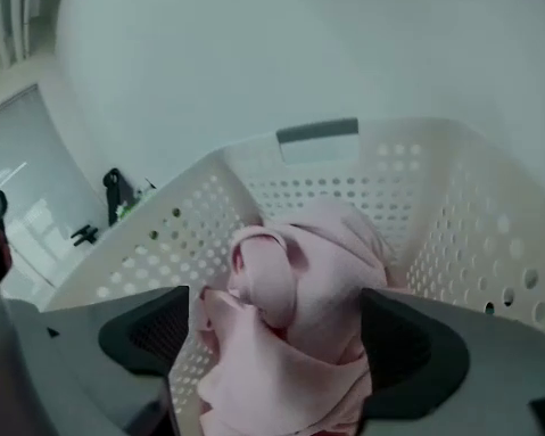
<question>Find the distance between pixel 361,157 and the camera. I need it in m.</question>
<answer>0.163 m</answer>
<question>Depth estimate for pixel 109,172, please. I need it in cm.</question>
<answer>125.7 cm</answer>
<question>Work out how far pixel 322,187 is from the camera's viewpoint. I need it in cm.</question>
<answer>20.2 cm</answer>
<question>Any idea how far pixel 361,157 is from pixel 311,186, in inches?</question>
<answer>2.7 in</answer>
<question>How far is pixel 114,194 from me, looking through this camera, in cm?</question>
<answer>127.1 cm</answer>
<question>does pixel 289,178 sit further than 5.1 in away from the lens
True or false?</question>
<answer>True</answer>
